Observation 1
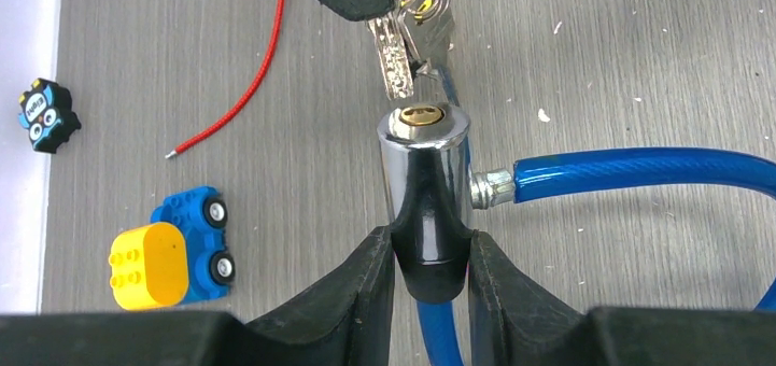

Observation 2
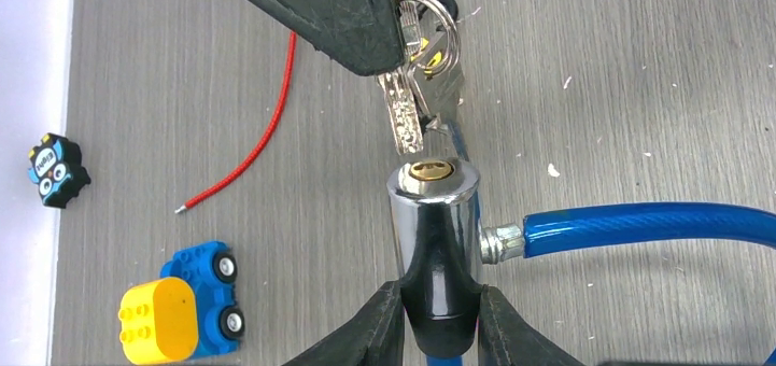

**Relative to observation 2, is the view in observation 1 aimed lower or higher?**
Lower.

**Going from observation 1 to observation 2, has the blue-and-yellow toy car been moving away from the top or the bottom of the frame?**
The top.

